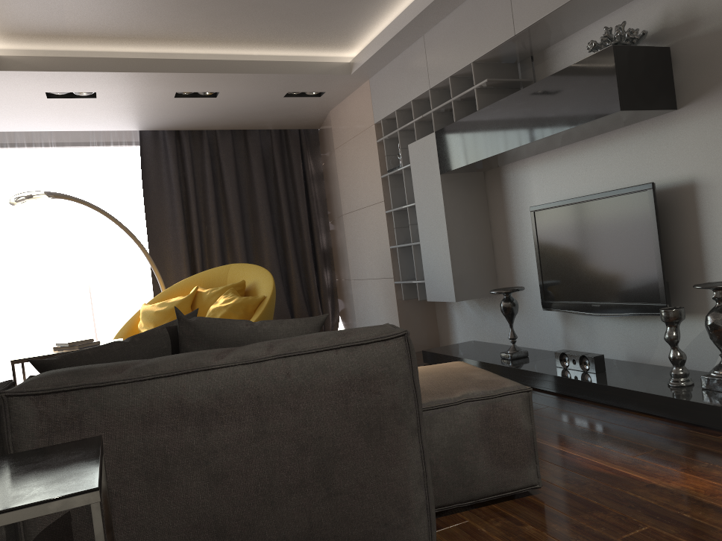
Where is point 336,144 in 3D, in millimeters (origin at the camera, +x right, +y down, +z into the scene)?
(-247, -1323, 6909)

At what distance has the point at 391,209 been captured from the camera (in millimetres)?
5933

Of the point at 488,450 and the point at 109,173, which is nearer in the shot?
the point at 488,450

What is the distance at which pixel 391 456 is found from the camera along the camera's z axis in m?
1.82

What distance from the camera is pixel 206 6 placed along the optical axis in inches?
175

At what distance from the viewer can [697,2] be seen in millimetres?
2985

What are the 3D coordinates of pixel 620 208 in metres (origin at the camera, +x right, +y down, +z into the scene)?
(1.41, -0.34, 3.46)

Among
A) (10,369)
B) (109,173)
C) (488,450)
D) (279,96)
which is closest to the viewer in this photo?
(488,450)

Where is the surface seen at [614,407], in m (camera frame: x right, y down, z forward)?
(1.27, 0.69, 3.19)

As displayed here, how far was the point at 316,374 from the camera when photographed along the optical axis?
1.80 meters

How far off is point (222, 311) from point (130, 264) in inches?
96.7

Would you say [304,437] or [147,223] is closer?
[304,437]

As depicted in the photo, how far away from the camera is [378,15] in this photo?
4868 mm

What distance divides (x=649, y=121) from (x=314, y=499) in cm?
270

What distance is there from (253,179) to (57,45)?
2925 millimetres

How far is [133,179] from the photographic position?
7.49 meters

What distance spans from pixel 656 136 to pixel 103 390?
2.90 m

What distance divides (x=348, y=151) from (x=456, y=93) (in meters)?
2.20

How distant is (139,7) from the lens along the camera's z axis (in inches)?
173

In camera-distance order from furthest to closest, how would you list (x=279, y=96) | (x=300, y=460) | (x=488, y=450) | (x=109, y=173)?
(x=109, y=173)
(x=279, y=96)
(x=488, y=450)
(x=300, y=460)

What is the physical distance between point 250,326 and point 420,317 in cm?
401

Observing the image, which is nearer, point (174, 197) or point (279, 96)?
point (279, 96)

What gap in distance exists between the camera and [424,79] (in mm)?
4903
